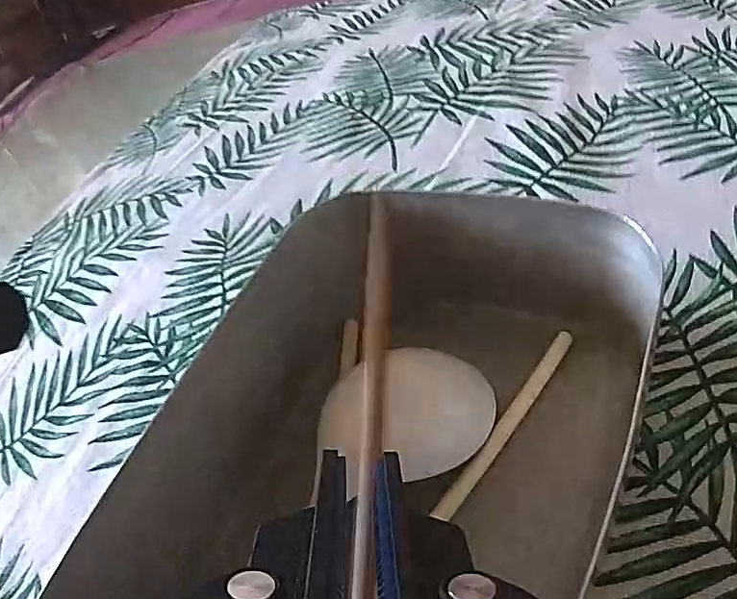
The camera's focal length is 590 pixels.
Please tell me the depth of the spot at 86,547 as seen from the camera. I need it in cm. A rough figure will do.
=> Its depth is about 13 cm.
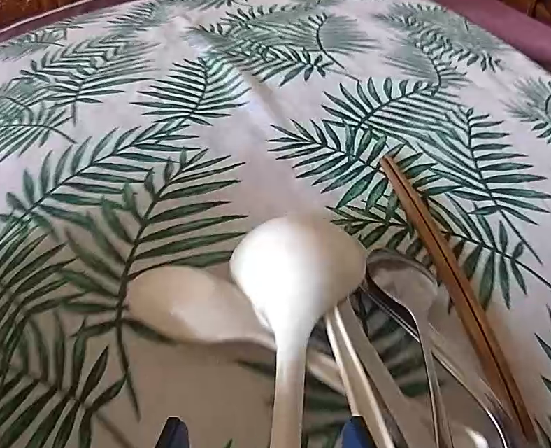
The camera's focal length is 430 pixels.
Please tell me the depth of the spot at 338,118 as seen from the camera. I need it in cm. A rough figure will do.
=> Its depth is about 27 cm.
